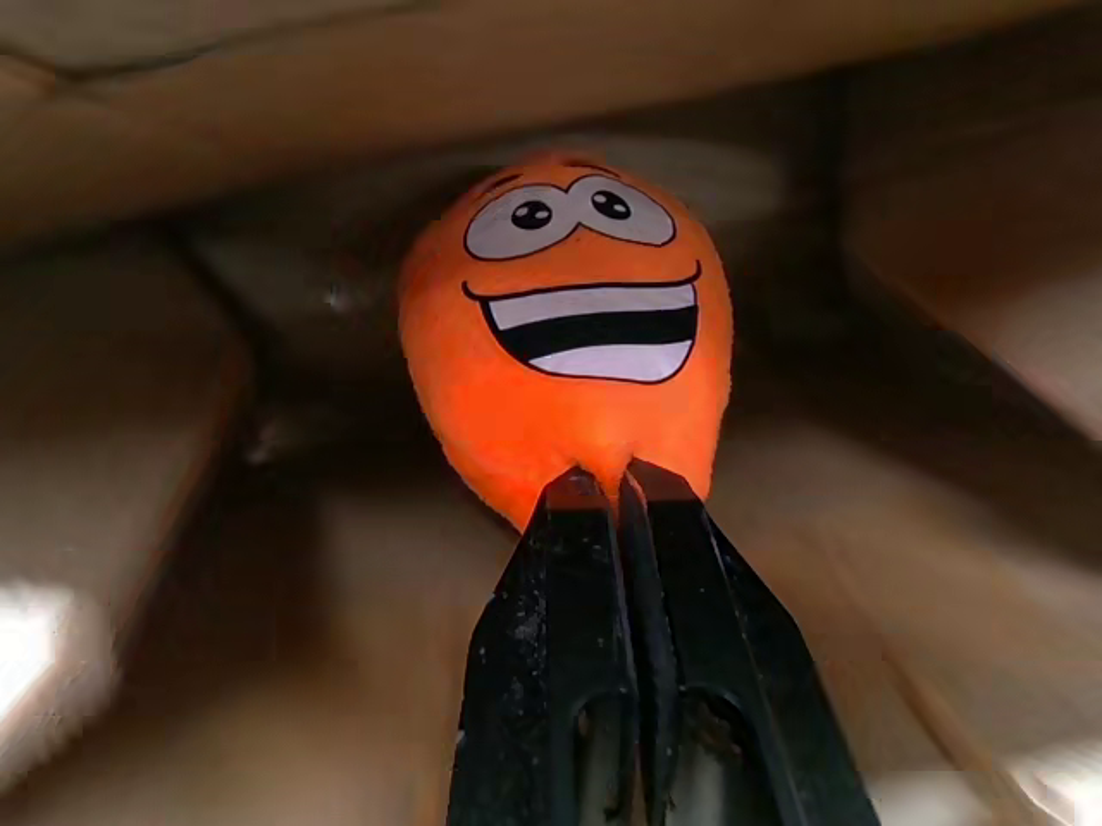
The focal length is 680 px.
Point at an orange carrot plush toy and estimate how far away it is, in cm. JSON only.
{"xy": [563, 305], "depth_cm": 11.3}
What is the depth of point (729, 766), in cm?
6.1
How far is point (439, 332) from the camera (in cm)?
11.8
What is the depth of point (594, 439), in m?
0.101
